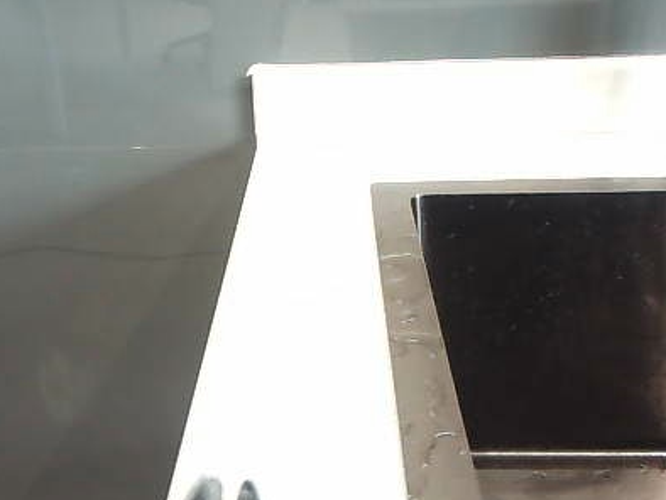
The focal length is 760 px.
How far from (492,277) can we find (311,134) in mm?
193

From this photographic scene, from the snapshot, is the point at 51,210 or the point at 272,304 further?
the point at 51,210

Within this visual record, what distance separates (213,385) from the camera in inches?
12.56

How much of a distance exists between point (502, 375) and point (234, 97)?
302mm

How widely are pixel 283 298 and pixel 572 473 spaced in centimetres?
30.1

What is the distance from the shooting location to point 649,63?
0.591 m

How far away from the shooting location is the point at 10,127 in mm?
634

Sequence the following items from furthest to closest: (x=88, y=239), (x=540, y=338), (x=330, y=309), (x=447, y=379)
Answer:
(x=88, y=239) > (x=540, y=338) > (x=330, y=309) > (x=447, y=379)

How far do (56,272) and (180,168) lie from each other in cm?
15.9

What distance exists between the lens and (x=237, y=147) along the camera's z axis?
64.2 cm

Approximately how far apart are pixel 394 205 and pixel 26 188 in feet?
1.148

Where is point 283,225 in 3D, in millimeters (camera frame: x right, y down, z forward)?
(-31, -15, 472)

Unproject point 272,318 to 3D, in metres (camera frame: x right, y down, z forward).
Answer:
(-0.029, 0.033, 0.369)

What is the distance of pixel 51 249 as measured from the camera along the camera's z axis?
0.686 m

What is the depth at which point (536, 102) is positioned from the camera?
0.606 meters

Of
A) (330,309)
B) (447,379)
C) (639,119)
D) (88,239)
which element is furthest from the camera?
(88,239)

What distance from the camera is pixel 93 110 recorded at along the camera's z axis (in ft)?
2.058

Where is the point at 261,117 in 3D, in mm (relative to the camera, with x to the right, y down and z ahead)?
(-58, -108, 616)

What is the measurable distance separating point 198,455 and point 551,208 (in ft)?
1.020

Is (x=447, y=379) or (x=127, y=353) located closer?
(x=447, y=379)

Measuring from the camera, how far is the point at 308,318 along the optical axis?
1.208ft

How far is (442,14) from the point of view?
592 mm

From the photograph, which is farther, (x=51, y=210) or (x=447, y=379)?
(x=51, y=210)
